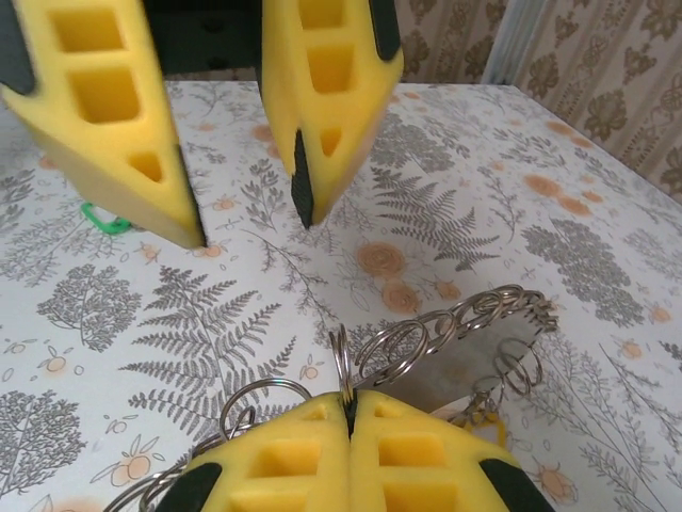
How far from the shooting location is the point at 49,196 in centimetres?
33.3

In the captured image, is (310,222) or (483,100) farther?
(483,100)

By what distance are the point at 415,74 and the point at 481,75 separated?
13.5 centimetres

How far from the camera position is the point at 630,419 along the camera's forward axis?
0.256 metres

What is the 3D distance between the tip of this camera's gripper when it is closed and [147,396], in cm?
17.7

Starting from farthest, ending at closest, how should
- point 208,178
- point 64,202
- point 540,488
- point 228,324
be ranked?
point 208,178, point 64,202, point 228,324, point 540,488

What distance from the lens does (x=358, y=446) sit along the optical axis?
0.068m

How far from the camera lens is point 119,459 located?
0.201 meters

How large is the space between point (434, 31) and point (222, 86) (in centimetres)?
36.6

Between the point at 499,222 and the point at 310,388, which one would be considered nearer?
the point at 310,388

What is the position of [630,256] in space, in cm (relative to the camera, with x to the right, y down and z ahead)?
(26.5, 0.1, 38.1)

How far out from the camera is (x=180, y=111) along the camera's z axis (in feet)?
1.531

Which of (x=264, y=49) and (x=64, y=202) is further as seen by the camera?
(x=64, y=202)

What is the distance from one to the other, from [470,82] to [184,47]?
73.5 cm

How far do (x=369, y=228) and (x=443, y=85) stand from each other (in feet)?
1.294

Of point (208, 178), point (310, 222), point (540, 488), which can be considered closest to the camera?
point (310, 222)

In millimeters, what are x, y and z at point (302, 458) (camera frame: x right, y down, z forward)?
(-7, 35, 72)

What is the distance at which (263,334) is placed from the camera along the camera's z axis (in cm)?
26.6

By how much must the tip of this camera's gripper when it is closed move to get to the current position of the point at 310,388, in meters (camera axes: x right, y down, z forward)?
(-0.021, 0.042, 0.149)

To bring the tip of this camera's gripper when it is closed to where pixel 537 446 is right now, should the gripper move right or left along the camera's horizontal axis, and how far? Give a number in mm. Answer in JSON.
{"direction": "right", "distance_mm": 109}

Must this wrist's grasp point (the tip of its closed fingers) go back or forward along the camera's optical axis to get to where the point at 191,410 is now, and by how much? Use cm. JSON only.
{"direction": "forward", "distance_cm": 13.1}

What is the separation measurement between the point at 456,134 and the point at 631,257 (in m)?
0.241

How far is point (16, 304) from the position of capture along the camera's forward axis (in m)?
0.257

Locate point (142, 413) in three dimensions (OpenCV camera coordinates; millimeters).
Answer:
(-107, 84, 219)

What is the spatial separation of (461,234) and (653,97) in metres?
0.371

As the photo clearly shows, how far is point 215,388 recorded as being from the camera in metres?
0.235

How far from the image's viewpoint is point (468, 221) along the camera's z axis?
38.6 cm
